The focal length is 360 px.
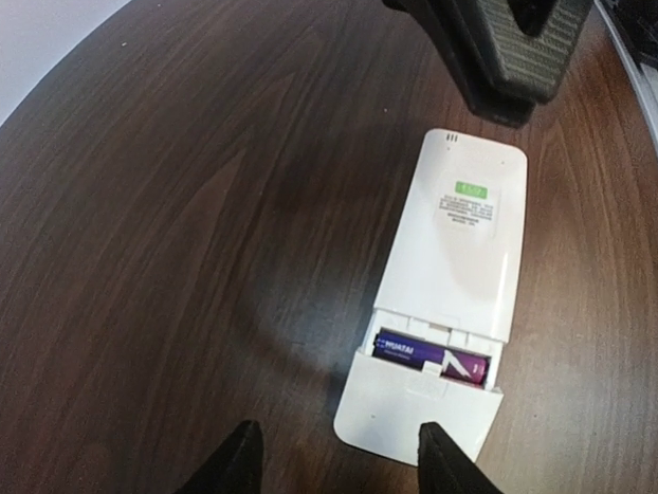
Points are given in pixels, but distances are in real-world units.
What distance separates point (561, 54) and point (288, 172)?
0.497ft

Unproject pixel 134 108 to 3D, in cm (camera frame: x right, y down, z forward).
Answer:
(-16.3, -11.7, 25.4)

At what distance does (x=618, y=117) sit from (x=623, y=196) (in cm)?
8.0

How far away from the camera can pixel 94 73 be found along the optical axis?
0.316 m

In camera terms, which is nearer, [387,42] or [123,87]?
[387,42]

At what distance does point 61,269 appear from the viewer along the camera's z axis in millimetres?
185

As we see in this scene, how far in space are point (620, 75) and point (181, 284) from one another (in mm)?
370

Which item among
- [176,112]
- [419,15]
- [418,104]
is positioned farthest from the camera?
[176,112]

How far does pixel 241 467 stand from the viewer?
7.3cm

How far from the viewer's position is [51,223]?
20.7 centimetres

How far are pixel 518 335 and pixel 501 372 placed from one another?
1.8 cm

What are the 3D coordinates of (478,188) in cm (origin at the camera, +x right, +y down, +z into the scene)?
(6.8, -2.7, 15.1)

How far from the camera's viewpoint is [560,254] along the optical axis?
14.9 centimetres

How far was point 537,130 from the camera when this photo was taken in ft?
0.617

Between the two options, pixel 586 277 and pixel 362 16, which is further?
pixel 362 16

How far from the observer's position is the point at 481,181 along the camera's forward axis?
15.3cm

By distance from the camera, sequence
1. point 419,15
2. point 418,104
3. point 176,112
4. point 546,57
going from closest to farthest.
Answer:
point 546,57 → point 419,15 → point 418,104 → point 176,112

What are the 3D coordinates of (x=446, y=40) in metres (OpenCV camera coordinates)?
(0.031, -0.054, 0.080)

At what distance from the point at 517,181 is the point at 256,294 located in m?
0.134

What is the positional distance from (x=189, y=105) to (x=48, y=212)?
13.8cm

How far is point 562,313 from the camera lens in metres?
0.135

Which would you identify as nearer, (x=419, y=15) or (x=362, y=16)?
(x=419, y=15)

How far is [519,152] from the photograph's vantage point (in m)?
0.159
